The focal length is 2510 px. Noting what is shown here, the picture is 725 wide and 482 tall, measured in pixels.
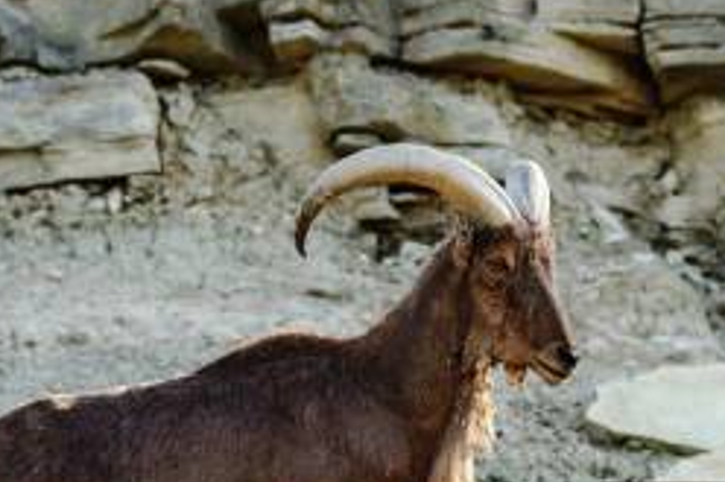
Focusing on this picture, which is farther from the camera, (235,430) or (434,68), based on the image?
(434,68)

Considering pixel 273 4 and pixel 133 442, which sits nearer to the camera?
pixel 133 442

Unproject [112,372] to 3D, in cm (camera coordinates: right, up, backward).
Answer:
(-142, -75, -1428)

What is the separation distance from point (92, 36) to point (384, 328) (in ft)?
24.6

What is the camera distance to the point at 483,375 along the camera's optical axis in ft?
30.1

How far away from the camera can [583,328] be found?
49.7ft

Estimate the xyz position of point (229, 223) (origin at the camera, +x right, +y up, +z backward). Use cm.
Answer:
(-84, 11, -1585)

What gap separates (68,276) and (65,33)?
192 cm

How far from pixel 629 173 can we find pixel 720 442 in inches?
112

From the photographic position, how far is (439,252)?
9365mm

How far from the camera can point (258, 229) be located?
15827 mm

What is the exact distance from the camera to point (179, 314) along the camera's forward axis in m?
14.9

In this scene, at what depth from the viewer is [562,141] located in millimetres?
16523

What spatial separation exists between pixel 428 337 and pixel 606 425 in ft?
17.0

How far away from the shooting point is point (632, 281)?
1550 cm

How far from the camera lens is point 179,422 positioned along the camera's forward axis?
30.3 feet

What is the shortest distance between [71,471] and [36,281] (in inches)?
246

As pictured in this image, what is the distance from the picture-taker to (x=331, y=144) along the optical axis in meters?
16.1

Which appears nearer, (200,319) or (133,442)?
(133,442)

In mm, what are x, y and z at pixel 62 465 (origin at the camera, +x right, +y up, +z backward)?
(-1102, -828, -9235)

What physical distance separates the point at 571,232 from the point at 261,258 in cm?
198
